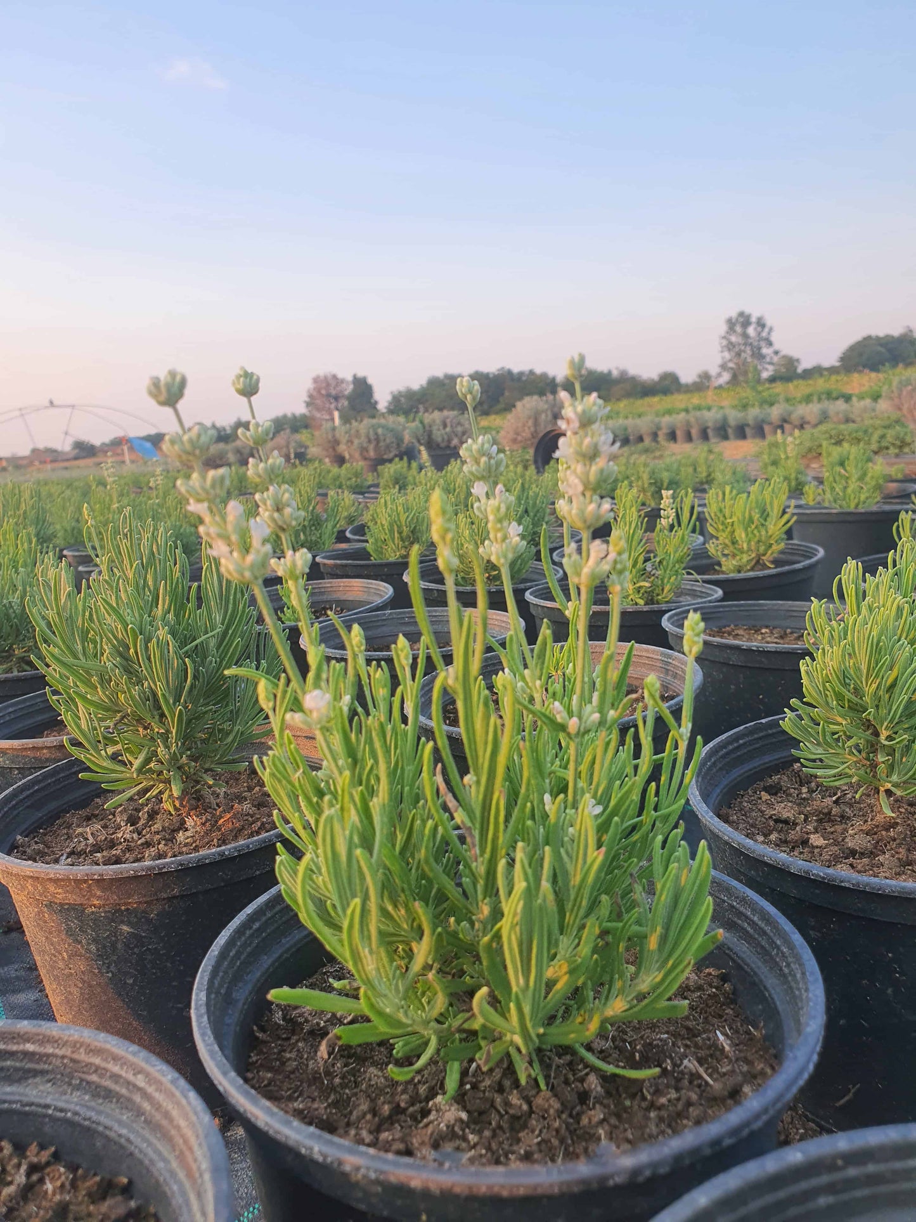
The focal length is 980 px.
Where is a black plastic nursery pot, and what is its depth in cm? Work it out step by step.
Position in the image: (638, 675)
Edges: (420, 714), (701, 677)
Span in pixels = √((701 − 420)² + (714 − 677)²) = 283 px
Physical span ≈ 19.8 cm
Distance from the camera = focal length × physical span ÷ span in pixels = 980 × 19.8 ÷ 283 = 68.6 cm
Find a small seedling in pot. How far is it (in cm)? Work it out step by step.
Position in the image: (148, 666)
Edges: (104, 536), (192, 801)
Span in pixels = √((192 − 104)² + (801 − 536)²) = 279 px
Physical span ≈ 14.2 cm
Distance from the camera = focal length × physical span ÷ span in pixels = 980 × 14.2 ÷ 279 = 49.9 cm
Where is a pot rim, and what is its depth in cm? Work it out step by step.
Position in the image: (537, 1173)
Edges: (230, 1105), (806, 1075)
Span in pixels = √((806 − 230)² + (1105 − 1075)²) = 577 px
Physical span ≈ 16.1 cm
Distance from the camera = focal length × physical span ÷ span in pixels = 980 × 16.1 ÷ 577 = 27.3 cm
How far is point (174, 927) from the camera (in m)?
0.45
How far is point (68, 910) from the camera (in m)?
0.44
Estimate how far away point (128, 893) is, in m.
0.43
